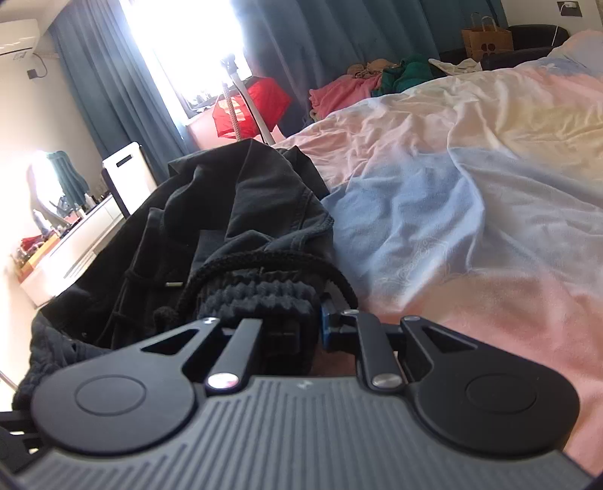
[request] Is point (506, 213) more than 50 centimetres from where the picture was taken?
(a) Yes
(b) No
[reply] b
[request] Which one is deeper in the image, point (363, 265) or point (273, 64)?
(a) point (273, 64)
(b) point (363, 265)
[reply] a
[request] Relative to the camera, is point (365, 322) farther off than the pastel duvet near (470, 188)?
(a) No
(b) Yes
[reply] a
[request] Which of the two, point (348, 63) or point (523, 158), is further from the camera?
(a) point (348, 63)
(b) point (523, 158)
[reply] a
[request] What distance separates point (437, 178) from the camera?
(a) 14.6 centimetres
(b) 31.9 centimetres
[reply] b
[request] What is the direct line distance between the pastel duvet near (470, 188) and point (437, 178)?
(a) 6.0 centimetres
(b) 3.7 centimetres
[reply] a
